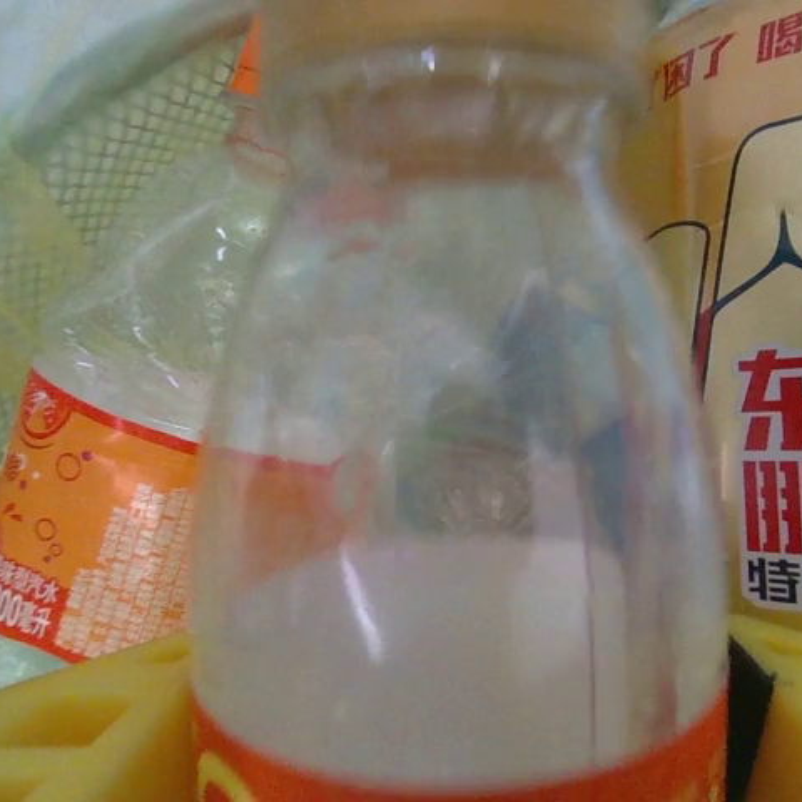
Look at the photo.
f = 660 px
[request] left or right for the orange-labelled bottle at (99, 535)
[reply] left
